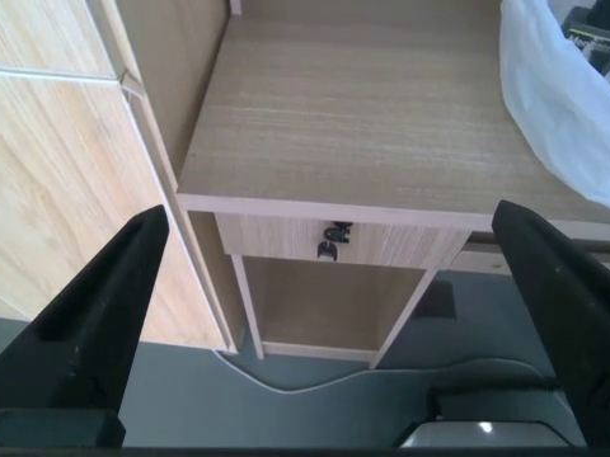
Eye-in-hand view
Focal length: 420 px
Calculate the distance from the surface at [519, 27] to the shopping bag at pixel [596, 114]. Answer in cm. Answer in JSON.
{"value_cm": 13.4}
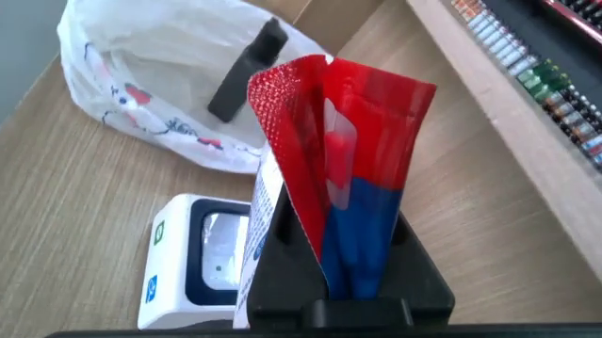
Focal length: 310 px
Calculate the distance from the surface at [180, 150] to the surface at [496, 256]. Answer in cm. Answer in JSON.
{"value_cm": 36.0}
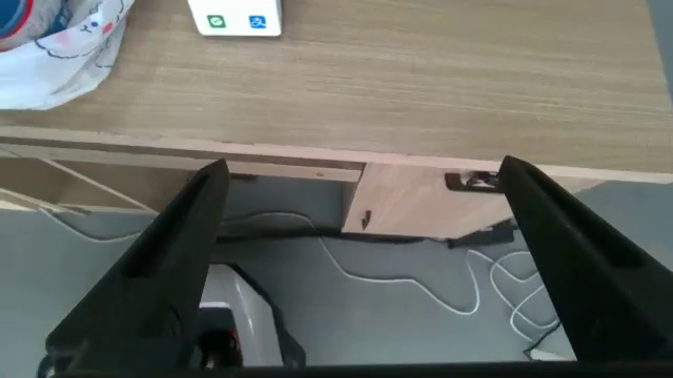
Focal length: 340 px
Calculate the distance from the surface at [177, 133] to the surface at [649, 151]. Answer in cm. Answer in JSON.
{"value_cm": 53.3}
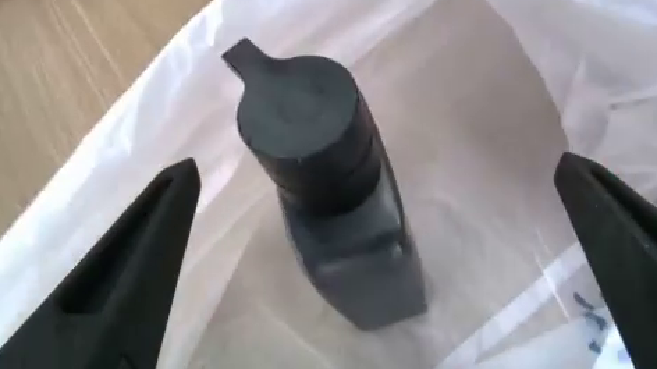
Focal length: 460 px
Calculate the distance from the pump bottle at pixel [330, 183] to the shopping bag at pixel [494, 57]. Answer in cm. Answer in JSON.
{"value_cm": 15.3}
